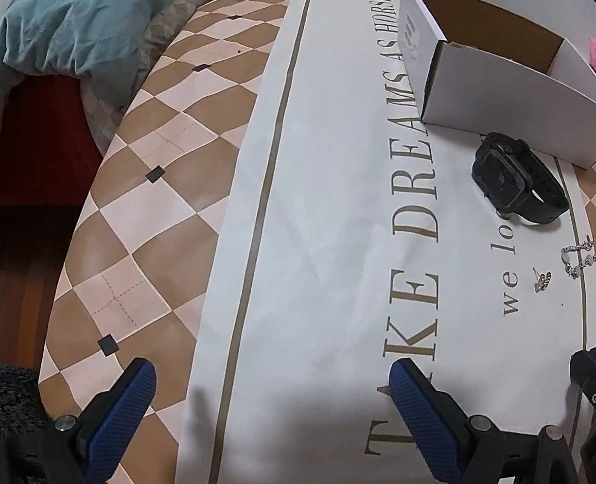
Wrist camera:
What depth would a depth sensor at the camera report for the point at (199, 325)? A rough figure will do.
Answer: 15 cm.
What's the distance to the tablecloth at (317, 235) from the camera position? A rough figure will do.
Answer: Approximately 16 cm.
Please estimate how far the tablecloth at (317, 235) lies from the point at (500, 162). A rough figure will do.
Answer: 12 cm or so.
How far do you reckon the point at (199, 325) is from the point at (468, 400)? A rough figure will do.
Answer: roughly 15 cm
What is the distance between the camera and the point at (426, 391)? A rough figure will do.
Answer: Its depth is about 9 cm.
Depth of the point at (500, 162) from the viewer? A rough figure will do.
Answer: 14 cm from the camera.
